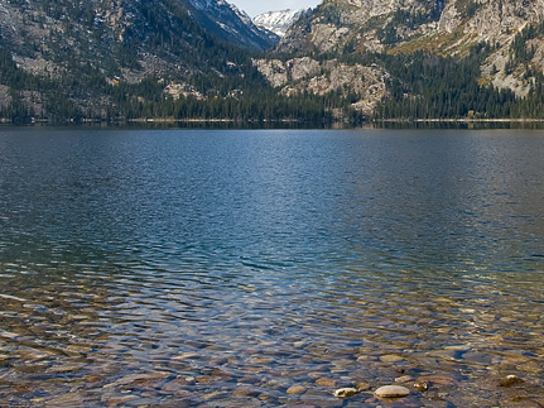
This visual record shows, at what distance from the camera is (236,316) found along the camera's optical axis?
32.7 meters

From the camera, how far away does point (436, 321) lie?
30.7m

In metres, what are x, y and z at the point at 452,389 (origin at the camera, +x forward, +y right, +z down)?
(22.43, 5.82, 5.93)

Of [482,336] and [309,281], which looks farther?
[309,281]

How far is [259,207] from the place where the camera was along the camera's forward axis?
70995mm

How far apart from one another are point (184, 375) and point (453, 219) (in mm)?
40702

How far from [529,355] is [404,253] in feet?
70.9

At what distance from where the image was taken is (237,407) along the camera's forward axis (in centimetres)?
2201

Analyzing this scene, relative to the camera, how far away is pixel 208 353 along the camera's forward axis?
2763 cm

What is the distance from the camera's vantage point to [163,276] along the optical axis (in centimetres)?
4228

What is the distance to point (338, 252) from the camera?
48.0m

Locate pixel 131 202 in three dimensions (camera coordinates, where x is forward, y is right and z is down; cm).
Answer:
(7611, -1414, -30)

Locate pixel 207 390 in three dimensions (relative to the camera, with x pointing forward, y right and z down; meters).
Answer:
(23.56, -1.90, 5.88)

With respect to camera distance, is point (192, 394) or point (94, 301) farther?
point (94, 301)

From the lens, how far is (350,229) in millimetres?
57295

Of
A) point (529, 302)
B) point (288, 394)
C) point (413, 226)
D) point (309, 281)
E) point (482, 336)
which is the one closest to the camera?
point (288, 394)

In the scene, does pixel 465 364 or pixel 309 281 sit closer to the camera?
pixel 465 364

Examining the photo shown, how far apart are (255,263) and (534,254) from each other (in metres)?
18.2

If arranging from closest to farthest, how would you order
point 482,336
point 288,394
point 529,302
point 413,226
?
point 288,394
point 482,336
point 529,302
point 413,226

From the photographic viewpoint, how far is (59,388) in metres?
24.6

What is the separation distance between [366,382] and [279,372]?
3.21 metres

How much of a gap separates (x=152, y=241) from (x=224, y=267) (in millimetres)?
11050

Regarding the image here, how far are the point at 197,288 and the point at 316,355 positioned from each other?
13.2 m
